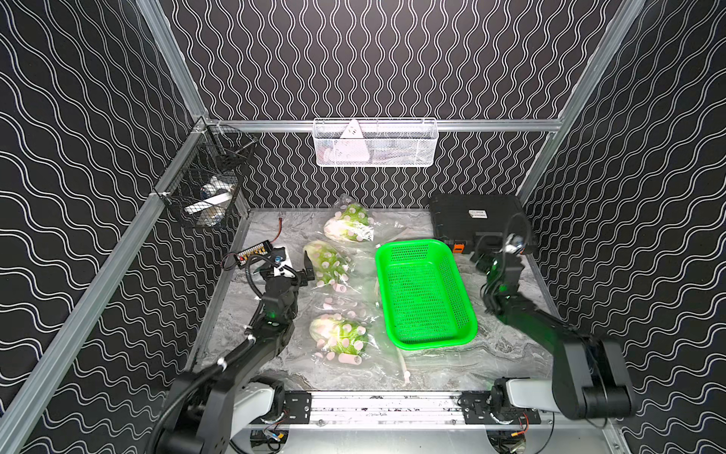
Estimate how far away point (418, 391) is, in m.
0.79
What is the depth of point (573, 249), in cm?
91.3
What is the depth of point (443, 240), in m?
1.02
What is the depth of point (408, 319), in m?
0.92
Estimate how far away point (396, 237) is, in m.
1.08
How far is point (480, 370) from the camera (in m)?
0.82
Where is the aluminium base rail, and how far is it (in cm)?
(438, 406), 76.8 cm
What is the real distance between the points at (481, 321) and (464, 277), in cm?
16.4
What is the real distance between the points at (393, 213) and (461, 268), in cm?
37.1
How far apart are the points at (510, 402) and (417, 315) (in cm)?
34.9
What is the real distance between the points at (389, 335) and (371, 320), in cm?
6.6
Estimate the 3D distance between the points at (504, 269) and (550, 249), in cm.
48.8
